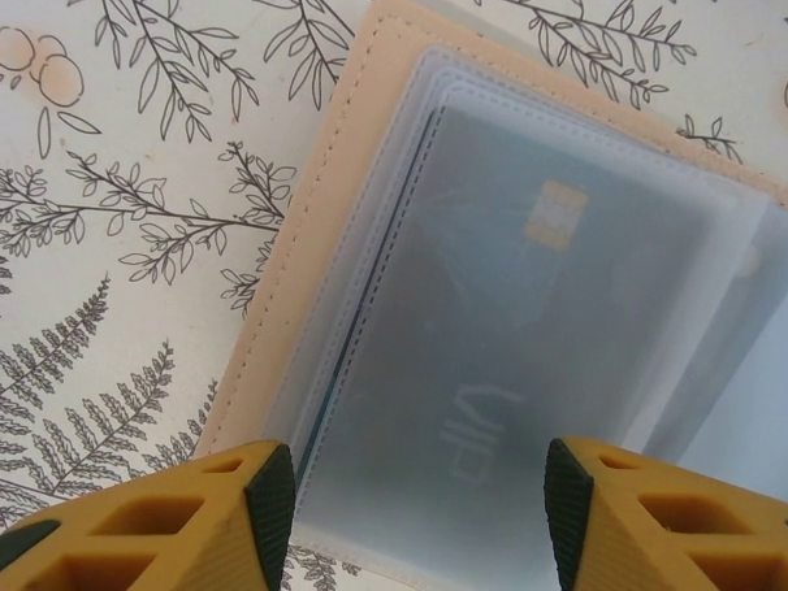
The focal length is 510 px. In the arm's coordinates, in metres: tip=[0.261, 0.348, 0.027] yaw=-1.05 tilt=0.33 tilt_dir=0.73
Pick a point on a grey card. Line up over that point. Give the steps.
Grey card: at (520, 318)
Spot straight below the gripper: (424, 439)
Offset right in the picture ≈ 0.019 m
Offset up in the picture ≈ 0.026 m
Picture right, in the arm's axes = (cos(yaw), sin(yaw)) = (cos(-1.05), sin(-1.05)) = (0.498, -0.867)
Picture up, in the arm's axes = (-sin(yaw), cos(yaw)) = (0.867, 0.498)
Move = offset right × picture right + offset up × picture up = 0.019 × (0.498, -0.867) + 0.026 × (0.867, 0.498) = (0.032, -0.004) m
Target = tip + move = (0.261, 0.348) + (0.032, -0.004) = (0.293, 0.344) m
Distance to move = √(0.032² + (-0.004)²) = 0.032 m
Lined up before moving (within 0.02 m)? 0.032 ≥ 0.02, so no
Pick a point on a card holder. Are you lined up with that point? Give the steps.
Card holder: at (306, 227)
Spot straight below the gripper: (424, 439)
Offset right in the picture ≈ -0.023 m
Offset up in the picture ≈ 0.043 m
Picture right, in the arm's axes = (cos(yaw), sin(yaw)) = (cos(-1.05), sin(-1.05)) = (0.498, -0.867)
Picture up, in the arm's axes = (-sin(yaw), cos(yaw)) = (0.867, 0.498)
Move = offset right × picture right + offset up × picture up = -0.023 × (0.498, -0.867) + 0.043 × (0.867, 0.498) = (0.026, 0.041) m
Target = tip + move = (0.261, 0.348) + (0.026, 0.041) = (0.287, 0.389) m
Distance to move = √(0.026² + 0.041²) = 0.049 m
Lined up (within 0.02 m)? 0.049 ≥ 0.02, so no
